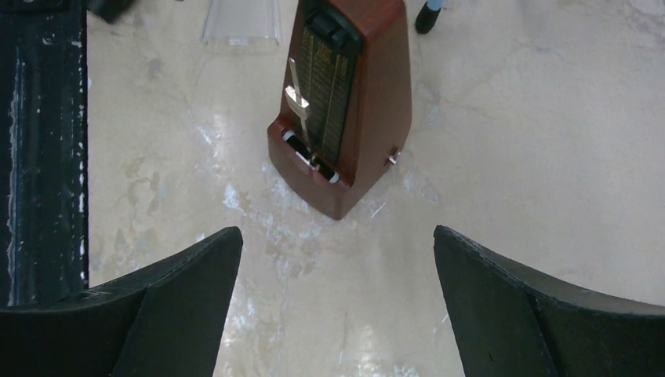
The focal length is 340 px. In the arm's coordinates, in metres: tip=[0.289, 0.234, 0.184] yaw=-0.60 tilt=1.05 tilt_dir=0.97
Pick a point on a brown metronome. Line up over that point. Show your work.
Brown metronome: pixel (338, 131)
Where the gripper would land: (335, 264)
Error right in the image ≈ 0.002 m
Error up in the image ≈ 0.074 m
Image right, in the arm's axes = (cos(yaw), sin(yaw)) = (cos(-0.60), sin(-0.60)) = (0.825, -0.565)
Image up, in the arm's axes = (-sin(yaw), cos(yaw)) = (0.565, 0.825)
Move = error right × image right + error up × image up = 0.002 × (0.825, -0.565) + 0.074 × (0.565, 0.825) = (0.043, 0.060) m
Target = tip + move = (0.289, 0.234) + (0.043, 0.060) = (0.332, 0.294) m
Length of the move = √(0.043² + 0.060²) = 0.074 m
Lined up already (within 0.02 m)? 0.074 ≥ 0.02, so no
